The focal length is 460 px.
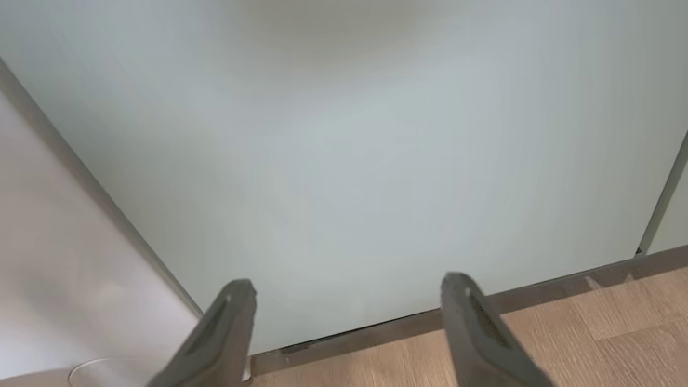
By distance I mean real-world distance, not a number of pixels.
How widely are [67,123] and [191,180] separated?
7.6 cm

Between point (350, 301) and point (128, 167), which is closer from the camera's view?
point (128, 167)

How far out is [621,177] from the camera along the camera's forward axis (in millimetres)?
364

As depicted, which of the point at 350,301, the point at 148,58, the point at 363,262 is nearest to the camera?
the point at 148,58

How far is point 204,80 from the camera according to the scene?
0.839ft

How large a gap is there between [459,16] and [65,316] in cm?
37.4

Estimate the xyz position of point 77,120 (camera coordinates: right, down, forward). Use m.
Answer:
(-0.149, -0.041, 0.259)

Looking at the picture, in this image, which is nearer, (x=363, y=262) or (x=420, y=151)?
(x=420, y=151)

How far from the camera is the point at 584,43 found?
0.911 feet

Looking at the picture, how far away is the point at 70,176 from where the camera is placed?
0.28 meters

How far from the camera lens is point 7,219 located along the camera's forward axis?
0.30 meters

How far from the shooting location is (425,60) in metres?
0.27

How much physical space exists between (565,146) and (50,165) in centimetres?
34.4

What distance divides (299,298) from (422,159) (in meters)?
0.17

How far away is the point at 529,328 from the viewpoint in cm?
50.6

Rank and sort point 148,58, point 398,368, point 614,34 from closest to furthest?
point 148,58
point 614,34
point 398,368

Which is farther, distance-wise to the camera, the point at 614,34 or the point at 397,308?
the point at 397,308

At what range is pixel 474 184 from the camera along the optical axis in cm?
34.3

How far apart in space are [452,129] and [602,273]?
1.198 feet

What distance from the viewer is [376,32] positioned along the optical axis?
253mm

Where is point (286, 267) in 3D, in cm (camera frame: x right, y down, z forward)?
(-4.6, 6.2, 37.3)

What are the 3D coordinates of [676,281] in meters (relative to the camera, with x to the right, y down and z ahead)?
(0.393, 0.103, 0.512)
